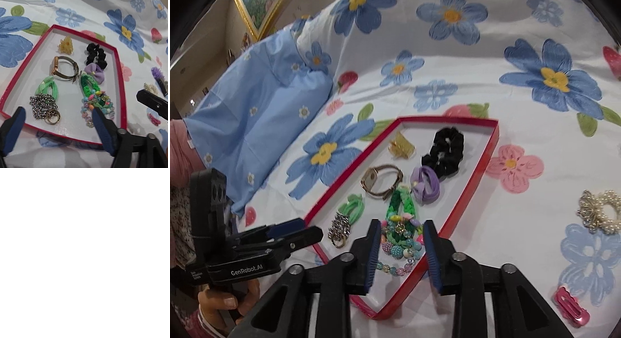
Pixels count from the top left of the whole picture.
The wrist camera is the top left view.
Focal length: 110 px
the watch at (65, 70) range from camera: 9.4 inches
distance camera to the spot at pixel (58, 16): 13.8 inches
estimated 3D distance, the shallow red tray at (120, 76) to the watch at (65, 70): 5.4 inches
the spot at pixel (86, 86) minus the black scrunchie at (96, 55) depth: -2.6 inches
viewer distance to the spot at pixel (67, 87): 8.6 inches
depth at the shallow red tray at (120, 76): 10.7 inches
